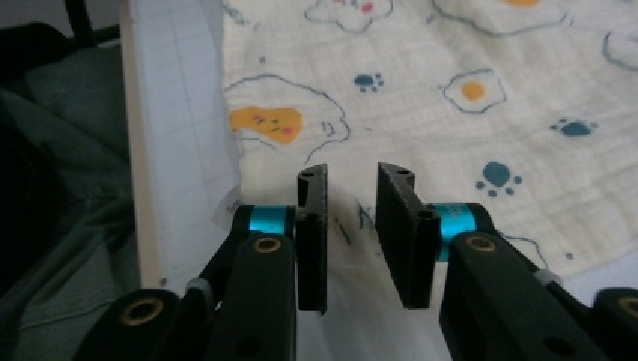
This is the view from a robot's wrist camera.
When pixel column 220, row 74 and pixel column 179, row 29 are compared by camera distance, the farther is pixel column 179, row 29.
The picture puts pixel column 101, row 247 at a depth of 0.243 m.
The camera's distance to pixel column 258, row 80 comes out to 0.185 m.
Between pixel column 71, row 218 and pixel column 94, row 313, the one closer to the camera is pixel column 94, row 313.
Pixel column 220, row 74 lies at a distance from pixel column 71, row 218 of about 0.197 m.
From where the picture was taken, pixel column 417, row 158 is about 0.147 m away.
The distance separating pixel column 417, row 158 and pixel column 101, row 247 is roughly 0.236 m.
